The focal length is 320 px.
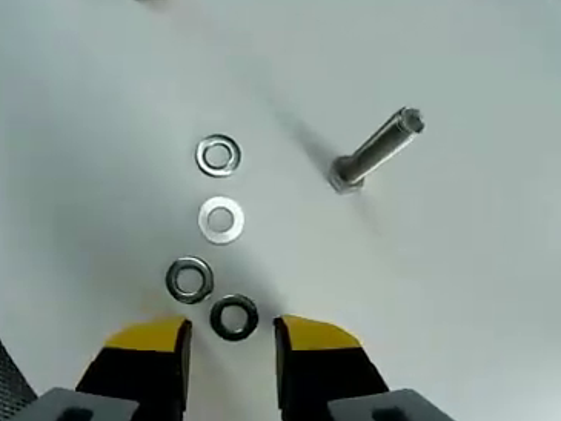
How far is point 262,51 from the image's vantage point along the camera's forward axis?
0.154 metres

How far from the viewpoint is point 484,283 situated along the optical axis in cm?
15.3

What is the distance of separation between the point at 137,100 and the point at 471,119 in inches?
7.52

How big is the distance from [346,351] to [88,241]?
0.114m

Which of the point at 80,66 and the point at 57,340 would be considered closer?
the point at 57,340

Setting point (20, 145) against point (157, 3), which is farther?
point (157, 3)

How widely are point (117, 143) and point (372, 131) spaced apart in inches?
4.89

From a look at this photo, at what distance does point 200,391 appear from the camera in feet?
0.402

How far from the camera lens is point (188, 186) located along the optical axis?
13.6 centimetres

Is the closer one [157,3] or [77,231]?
[77,231]

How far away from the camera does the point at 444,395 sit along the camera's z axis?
140 mm

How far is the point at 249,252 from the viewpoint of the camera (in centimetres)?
13.6

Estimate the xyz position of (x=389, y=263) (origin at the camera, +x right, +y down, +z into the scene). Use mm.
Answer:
(52, 25, 145)

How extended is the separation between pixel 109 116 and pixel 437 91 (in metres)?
0.182

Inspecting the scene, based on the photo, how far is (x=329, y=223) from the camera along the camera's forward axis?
0.471ft

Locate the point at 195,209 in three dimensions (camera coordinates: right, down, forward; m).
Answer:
(-0.036, 0.000, 0.135)

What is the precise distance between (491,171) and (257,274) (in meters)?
0.149

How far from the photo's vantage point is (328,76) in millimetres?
157

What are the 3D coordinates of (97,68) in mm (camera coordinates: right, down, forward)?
(-94, -75, 138)

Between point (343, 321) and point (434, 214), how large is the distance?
0.070 metres

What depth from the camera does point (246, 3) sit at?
159 mm
